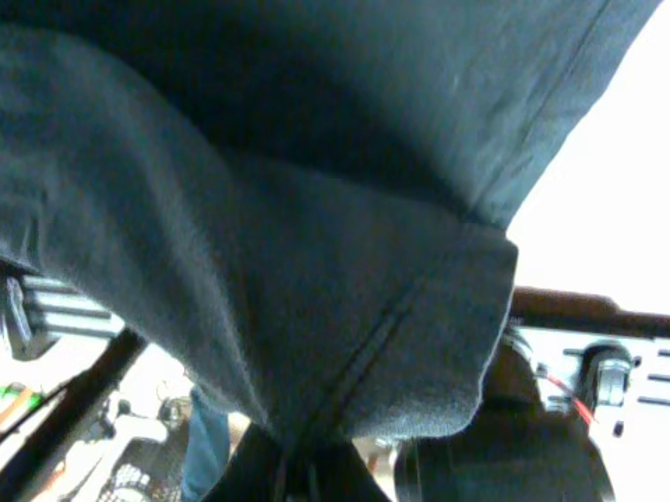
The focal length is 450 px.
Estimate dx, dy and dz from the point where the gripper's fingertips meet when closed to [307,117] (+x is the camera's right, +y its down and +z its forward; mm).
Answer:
(-7, -109, 159)

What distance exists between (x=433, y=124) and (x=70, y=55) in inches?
7.87

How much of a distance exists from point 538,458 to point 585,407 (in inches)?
5.68

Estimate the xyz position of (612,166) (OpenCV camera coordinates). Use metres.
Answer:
(0.158, -0.048, 0.272)

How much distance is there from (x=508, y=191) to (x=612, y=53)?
0.086m

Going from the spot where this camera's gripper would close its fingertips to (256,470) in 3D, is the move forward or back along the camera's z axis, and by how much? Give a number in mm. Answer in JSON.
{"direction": "back", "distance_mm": 34}

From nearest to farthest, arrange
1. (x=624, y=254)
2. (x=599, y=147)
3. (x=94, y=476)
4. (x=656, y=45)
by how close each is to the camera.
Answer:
(x=656, y=45) → (x=599, y=147) → (x=624, y=254) → (x=94, y=476)

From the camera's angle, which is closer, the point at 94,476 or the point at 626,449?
the point at 626,449

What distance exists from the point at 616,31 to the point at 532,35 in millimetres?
40

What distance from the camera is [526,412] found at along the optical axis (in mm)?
237

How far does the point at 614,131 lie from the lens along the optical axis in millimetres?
264

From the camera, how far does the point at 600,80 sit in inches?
9.95

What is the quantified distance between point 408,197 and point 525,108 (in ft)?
0.265

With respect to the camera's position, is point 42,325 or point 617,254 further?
point 42,325

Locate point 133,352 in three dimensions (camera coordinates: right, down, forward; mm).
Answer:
(-147, 74, 317)

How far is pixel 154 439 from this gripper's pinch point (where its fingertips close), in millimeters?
1796

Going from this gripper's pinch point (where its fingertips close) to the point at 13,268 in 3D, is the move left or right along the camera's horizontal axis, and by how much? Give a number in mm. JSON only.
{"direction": "left", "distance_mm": 256}

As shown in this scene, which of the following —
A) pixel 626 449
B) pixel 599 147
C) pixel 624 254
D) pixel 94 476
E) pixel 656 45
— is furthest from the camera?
pixel 94 476

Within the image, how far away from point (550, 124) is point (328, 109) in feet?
0.411

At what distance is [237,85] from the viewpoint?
0.809 ft

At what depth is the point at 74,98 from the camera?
8.89 inches

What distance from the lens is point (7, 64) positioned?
0.226 m

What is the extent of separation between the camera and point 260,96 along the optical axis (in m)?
0.249

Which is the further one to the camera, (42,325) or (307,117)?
(42,325)

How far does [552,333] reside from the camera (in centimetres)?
29.3

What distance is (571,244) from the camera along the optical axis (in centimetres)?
29.7

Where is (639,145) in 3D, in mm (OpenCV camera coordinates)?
(169, -59, 266)
